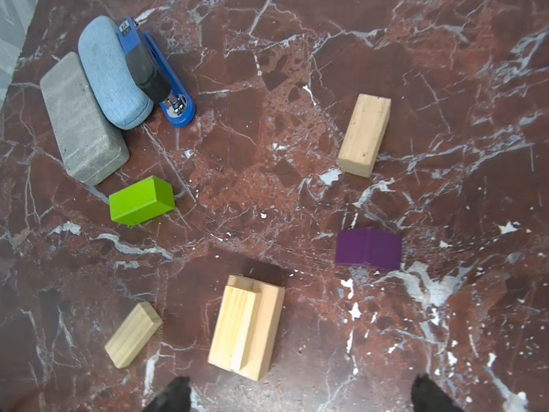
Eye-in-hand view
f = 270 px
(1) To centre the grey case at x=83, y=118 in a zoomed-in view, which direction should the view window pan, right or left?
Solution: left
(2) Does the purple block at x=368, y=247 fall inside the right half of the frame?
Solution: yes
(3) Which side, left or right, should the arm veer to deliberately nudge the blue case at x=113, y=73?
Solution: left
